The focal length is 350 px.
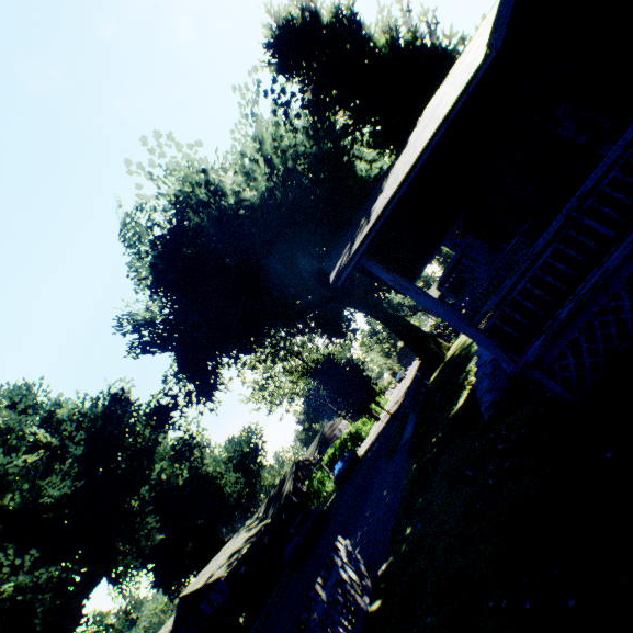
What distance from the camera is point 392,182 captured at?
24.1 feet

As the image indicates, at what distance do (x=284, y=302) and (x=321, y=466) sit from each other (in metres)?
40.8

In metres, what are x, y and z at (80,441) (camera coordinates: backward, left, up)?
(-28.86, 19.58, -10.38)

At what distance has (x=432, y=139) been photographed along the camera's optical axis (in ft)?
19.5

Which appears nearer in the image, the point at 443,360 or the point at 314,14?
the point at 314,14

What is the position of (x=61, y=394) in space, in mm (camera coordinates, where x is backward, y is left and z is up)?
(-29121, 21318, -6520)

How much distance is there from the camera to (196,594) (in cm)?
3620

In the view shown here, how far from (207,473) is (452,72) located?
52160 mm

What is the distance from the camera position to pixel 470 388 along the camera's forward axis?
44.4 feet

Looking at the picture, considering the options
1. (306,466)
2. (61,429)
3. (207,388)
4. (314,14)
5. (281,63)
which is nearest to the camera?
(314,14)

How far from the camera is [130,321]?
119 feet

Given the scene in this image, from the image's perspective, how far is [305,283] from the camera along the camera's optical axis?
119ft

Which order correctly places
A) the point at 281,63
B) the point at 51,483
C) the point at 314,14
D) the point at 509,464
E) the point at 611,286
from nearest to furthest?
the point at 611,286, the point at 509,464, the point at 314,14, the point at 281,63, the point at 51,483

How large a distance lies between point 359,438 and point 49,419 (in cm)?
3767

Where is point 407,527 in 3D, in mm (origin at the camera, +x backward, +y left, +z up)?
(-8892, -2302, -5334)

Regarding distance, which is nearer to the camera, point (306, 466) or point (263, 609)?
point (263, 609)

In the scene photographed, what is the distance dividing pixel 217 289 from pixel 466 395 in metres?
17.6

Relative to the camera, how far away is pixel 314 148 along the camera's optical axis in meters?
20.1

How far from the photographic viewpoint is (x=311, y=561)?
61.9ft

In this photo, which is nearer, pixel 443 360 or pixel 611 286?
pixel 611 286

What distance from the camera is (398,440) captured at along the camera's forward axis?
20.0m

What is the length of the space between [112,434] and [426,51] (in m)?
34.3

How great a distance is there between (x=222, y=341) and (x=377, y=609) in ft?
78.8
